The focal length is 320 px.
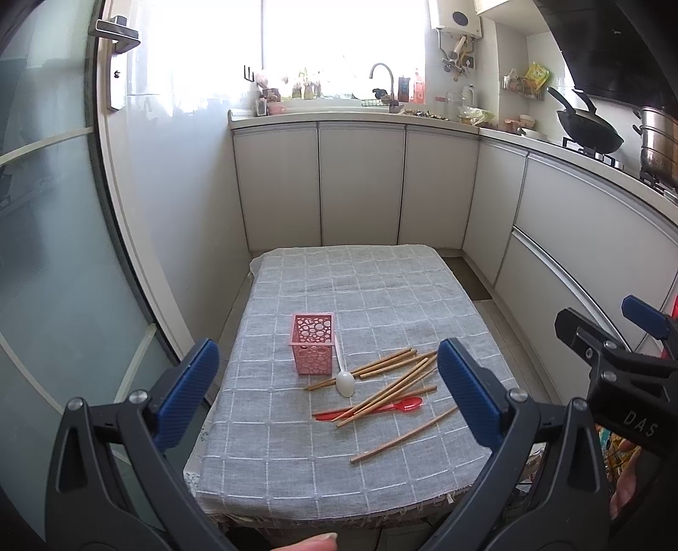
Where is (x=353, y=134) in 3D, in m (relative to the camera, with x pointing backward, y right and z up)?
(-1.035, 0.120, 0.576)

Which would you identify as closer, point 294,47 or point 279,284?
point 279,284

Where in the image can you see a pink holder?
(312, 342)

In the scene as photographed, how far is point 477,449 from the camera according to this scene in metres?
0.306

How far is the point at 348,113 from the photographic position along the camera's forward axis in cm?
97.5

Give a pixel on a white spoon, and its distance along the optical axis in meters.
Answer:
(344,379), 0.449 meters

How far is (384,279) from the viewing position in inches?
28.78

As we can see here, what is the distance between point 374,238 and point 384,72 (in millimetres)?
961

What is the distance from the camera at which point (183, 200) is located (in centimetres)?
69.2

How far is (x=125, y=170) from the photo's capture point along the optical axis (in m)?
0.305

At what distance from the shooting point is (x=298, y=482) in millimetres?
291

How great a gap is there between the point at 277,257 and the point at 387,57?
1503 mm

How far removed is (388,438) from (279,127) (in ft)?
3.756

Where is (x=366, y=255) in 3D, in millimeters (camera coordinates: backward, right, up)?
(-834, 128, 39)

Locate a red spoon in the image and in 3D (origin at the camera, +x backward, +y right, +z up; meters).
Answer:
(382, 409), at (-0.398, 0.096, -0.244)

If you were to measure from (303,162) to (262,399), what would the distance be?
3.210 ft

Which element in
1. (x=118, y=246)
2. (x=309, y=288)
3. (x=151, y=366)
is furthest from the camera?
(x=309, y=288)

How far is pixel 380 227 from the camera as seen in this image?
4.173 ft

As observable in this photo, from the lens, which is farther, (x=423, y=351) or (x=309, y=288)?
(x=309, y=288)

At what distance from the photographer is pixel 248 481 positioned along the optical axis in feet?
0.938
